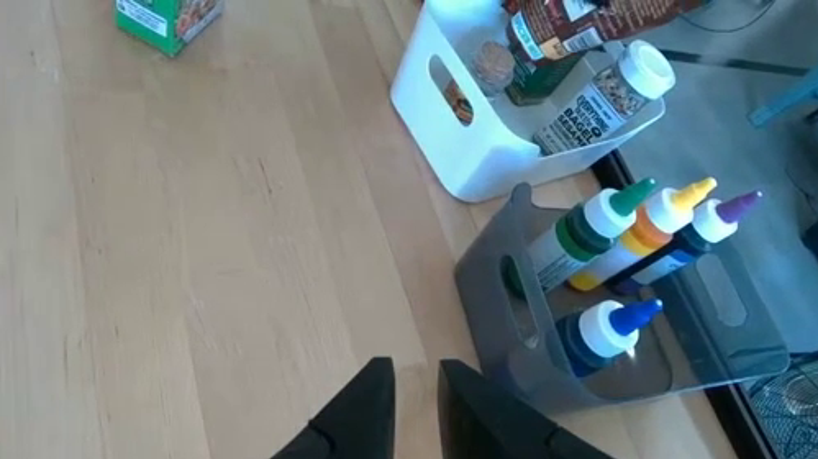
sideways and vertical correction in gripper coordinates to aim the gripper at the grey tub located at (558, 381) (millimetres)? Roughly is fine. right by 91 mm / down by 91 mm
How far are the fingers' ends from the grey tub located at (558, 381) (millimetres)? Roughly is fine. 203 mm
